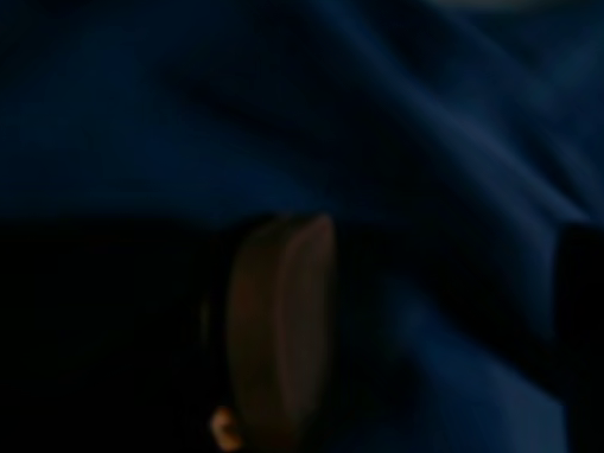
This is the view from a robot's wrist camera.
Can you tell how far the surface at x=35, y=77 is from the camera? Measure in cm.
=> Close to 13.2 centimetres.
Estimate the camera's range to the surface at x=538, y=6. Measure in cm.
=> It's 14.0 centimetres away.
camera to the surface at x=62, y=195 distance pls
Measure in cm.
=> About 13.0 centimetres.
how far away is the surface at x=46, y=108 from the camera in this shot
Measure in cm.
=> 13.1 centimetres or so.
